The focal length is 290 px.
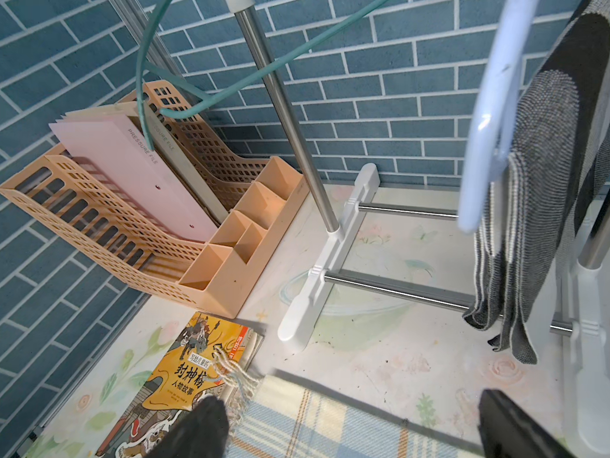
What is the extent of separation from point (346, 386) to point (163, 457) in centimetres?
36.9

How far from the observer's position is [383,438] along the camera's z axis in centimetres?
33.4

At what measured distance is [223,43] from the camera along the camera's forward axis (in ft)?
2.05

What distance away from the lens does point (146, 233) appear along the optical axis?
2.154 ft

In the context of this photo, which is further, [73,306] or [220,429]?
[73,306]

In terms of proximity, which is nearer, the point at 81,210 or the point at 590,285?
the point at 590,285

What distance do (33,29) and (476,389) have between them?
0.86 metres

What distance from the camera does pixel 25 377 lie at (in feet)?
1.97

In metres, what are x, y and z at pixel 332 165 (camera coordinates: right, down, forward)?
(0.072, -0.142, 0.710)

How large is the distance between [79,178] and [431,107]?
2.093ft

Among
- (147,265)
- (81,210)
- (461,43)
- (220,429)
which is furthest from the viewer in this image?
(147,265)

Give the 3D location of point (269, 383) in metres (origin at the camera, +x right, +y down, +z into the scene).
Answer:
(-0.048, 0.205, 0.425)

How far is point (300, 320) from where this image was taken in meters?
0.45

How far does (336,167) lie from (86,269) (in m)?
0.56

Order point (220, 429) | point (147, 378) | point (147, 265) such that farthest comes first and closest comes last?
point (147, 265) → point (147, 378) → point (220, 429)

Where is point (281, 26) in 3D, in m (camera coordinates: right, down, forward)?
(-0.037, -0.330, 0.537)

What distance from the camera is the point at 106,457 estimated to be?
46.4cm

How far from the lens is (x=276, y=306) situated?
1.744ft

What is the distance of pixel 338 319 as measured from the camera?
0.47 m

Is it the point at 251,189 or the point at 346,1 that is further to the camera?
the point at 251,189

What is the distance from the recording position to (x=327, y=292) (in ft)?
1.64

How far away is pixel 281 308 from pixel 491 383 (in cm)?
33.4

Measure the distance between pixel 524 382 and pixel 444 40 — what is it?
1.487 ft
